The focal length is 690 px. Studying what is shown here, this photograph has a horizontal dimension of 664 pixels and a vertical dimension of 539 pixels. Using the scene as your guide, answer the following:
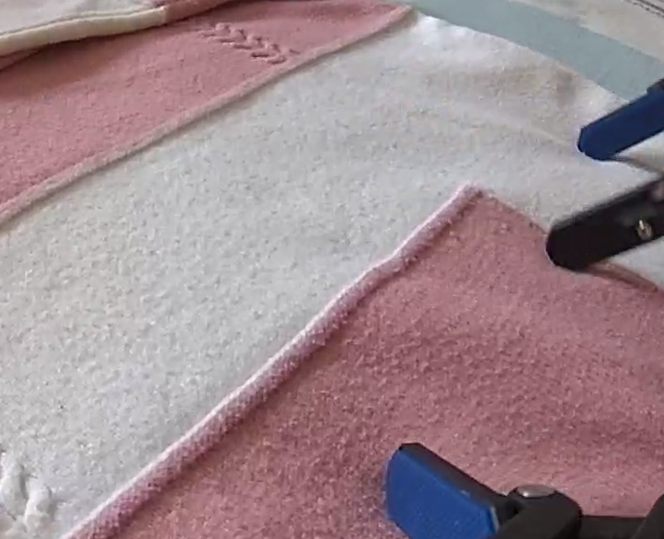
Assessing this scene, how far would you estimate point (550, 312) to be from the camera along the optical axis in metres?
0.208

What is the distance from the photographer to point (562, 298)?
0.216m

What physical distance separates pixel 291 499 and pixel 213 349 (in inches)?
1.84

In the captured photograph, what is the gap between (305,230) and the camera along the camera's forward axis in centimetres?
21.8

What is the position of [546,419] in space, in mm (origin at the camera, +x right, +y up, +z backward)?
(59, -39, -176)

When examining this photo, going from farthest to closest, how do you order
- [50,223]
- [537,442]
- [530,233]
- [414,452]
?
1. [530,233]
2. [50,223]
3. [537,442]
4. [414,452]

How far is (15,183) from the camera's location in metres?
0.209

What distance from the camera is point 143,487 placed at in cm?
13.8

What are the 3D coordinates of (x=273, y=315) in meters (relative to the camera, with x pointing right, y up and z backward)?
(-0.016, -0.012, -0.186)

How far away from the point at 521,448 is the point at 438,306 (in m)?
0.049

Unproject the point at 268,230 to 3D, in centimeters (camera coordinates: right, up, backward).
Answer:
(-2.0, 1.2, -21.5)

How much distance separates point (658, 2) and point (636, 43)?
0.593ft

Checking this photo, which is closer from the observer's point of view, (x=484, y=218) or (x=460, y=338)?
(x=460, y=338)

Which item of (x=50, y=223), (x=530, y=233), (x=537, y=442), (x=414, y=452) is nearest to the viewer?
(x=414, y=452)

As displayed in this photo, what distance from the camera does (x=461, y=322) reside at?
0.194 m

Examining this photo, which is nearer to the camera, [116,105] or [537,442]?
[537,442]

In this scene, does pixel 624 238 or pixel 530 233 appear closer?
pixel 624 238

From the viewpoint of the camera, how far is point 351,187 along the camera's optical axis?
245mm

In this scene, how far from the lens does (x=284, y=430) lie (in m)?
0.160

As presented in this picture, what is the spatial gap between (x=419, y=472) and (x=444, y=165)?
16.0cm

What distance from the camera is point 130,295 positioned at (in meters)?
0.184

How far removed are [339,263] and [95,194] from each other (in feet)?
0.271

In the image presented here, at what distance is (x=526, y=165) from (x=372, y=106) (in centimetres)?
7.2
